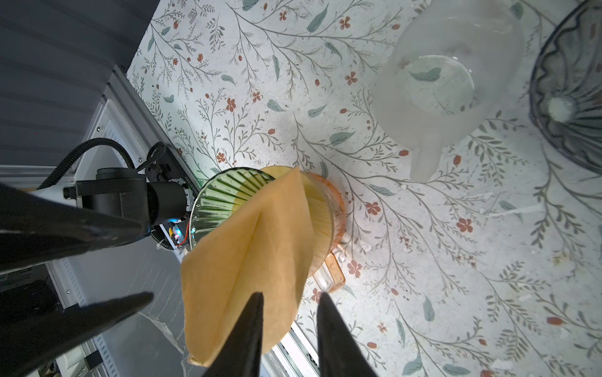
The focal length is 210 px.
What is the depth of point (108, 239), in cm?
9.3
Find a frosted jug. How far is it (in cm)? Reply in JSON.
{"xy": [450, 68], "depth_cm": 21.4}
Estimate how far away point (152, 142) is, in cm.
40.0
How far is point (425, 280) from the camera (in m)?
0.231
